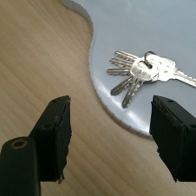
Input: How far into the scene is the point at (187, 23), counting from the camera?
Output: 208 mm
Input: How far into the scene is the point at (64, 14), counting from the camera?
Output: 236 mm
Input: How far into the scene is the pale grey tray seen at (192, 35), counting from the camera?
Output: 204 mm
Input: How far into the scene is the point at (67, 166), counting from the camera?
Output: 186 mm
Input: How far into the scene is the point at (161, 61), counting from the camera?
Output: 196 mm
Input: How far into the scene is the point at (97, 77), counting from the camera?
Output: 195 mm
